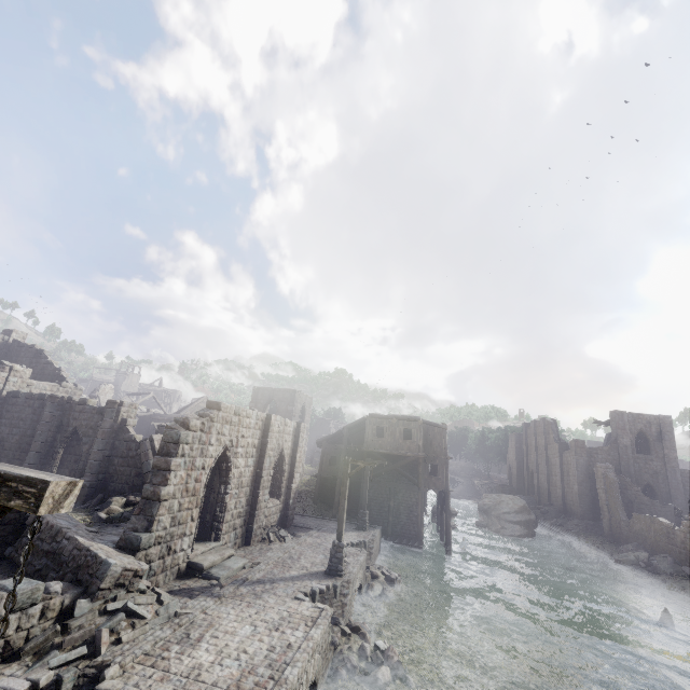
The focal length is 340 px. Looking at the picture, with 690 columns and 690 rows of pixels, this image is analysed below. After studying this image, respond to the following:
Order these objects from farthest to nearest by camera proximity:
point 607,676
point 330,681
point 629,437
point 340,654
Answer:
point 629,437 → point 607,676 → point 340,654 → point 330,681

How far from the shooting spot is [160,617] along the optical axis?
9383mm

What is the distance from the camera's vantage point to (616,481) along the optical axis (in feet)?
116

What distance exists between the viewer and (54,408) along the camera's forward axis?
73.6ft

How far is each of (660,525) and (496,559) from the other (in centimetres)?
1386

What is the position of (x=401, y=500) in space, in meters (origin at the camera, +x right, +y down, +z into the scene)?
(4.84, 13.34, 29.53)

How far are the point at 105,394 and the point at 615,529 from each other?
60.3 metres

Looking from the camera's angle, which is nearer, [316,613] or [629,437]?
[316,613]

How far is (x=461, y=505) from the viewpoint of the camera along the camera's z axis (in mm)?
54719

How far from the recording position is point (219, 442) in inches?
591

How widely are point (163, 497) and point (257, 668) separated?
236 inches

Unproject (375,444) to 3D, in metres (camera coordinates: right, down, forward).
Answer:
(2.62, 8.51, 29.45)

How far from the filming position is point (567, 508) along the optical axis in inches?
1727

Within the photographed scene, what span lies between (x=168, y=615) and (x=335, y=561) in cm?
720

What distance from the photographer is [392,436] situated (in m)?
29.4

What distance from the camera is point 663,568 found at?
2655 cm

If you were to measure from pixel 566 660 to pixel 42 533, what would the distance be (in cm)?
2018

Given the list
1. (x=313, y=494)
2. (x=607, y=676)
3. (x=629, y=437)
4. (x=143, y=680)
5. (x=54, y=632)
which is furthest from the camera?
(x=629, y=437)

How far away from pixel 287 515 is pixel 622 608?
826 inches

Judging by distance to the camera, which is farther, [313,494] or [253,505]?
[313,494]

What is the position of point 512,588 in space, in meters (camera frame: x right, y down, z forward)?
(10.74, 15.58, 22.11)

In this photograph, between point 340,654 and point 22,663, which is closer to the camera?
point 22,663

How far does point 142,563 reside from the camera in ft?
34.0
